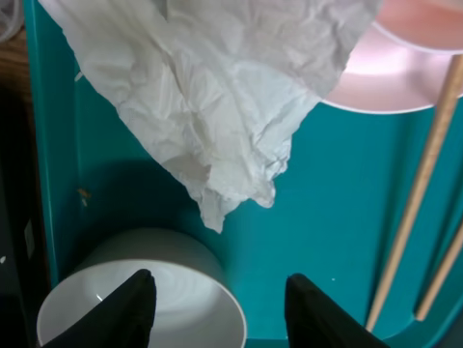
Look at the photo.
Operator: To narrow the gripper's gap from the bowl @ (200,320), is a move to the left or to the right needed? Format: JSON
Robot: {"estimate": "left"}
Operator: Would the chopstick @ (462,61) need to be nudged right or left to be horizontally centred in the image? Format: JSON
Robot: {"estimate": "left"}
Operator: Would advancing the gripper 50 mm along its pointing direction leave the fingertips short of the point level with the chopstick @ (462,61)? Format: JSON
Robot: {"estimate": true}
Operator: Camera-relative depth: does the bowl @ (200,320) move closer or farther to get to the chopstick @ (462,61)? Format: JSON
Robot: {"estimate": "closer"}
Operator: If the chopstick @ (462,61) is your reference, is the bowl @ (200,320) up or down in this image? Format: JSON
Robot: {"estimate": "down"}
